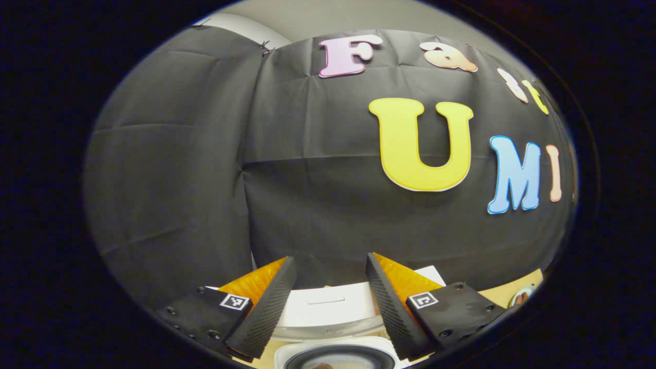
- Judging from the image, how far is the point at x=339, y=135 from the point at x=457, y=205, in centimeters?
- 45.8 cm
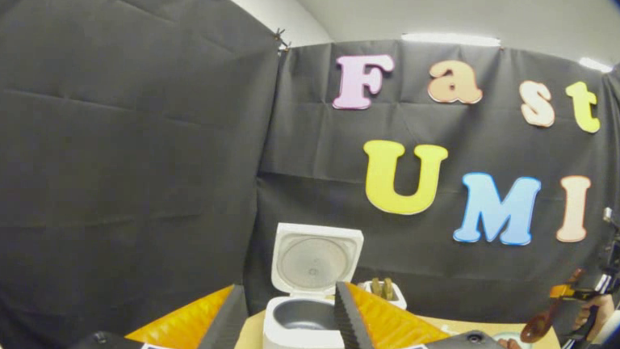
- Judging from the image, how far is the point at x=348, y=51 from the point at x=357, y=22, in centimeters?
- 164.6 cm
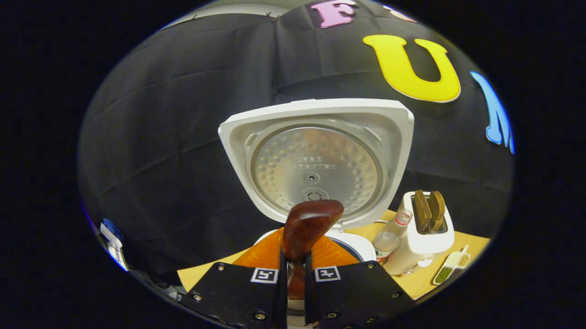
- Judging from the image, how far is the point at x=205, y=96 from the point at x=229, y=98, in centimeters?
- 14.5 cm
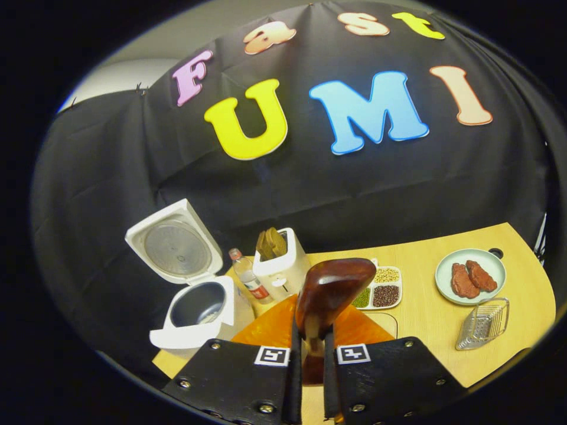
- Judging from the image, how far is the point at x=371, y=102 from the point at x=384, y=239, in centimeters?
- 56.8 cm
